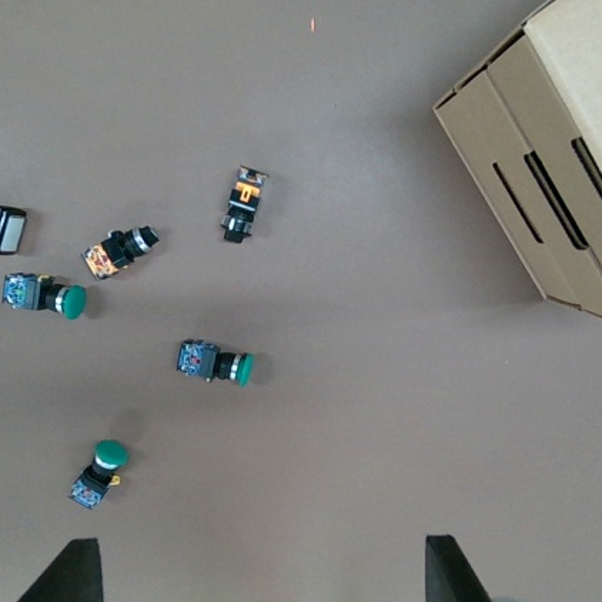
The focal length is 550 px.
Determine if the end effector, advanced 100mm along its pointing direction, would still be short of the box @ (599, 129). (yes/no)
yes
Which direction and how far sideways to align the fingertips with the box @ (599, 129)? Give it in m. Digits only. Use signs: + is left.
-0.195
